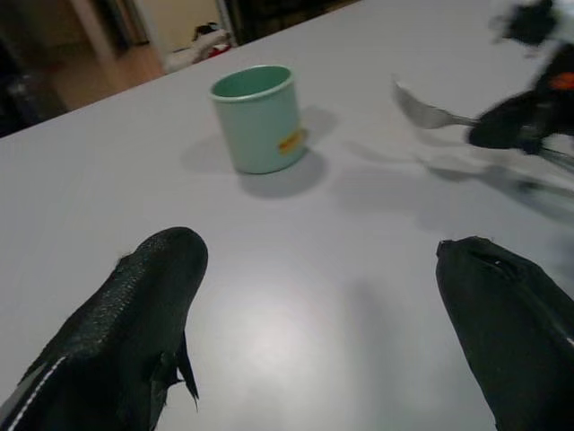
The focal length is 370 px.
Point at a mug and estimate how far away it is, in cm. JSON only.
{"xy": [257, 116], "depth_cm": 30.6}
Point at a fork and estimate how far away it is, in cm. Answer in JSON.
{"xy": [425, 112], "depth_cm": 31.0}
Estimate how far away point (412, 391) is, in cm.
18.5
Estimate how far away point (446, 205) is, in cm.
28.0
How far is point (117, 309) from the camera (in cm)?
6.3
